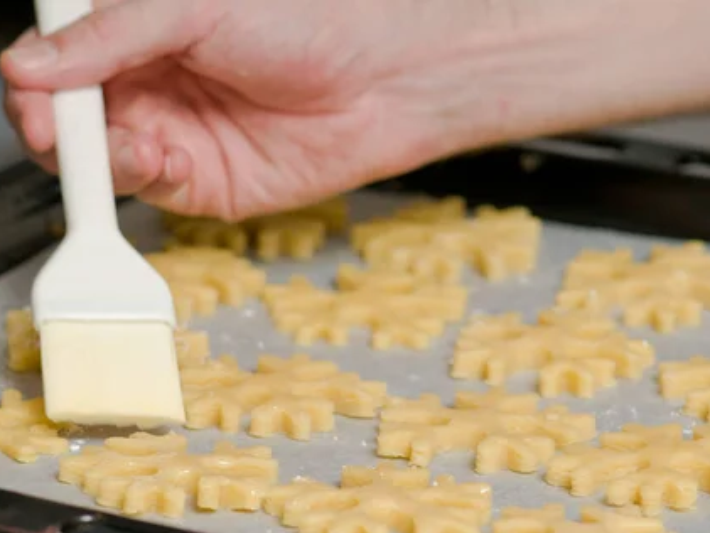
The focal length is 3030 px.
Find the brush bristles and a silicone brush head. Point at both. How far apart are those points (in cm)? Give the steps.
Brush bristles: pixel (112, 373), depth ≈ 86.9 cm
Silicone brush head: pixel (107, 338), depth ≈ 88.4 cm
Offset in the image plane ≈ 1.0 cm
Depth offset = 88.4 − 86.9 = 1.5 cm
Distance = √(offset in the image plane² + depth offset²) = √(1.0² + 1.5²) = 1.8 cm
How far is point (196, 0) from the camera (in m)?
0.94
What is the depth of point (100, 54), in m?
0.93
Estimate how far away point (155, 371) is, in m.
0.87
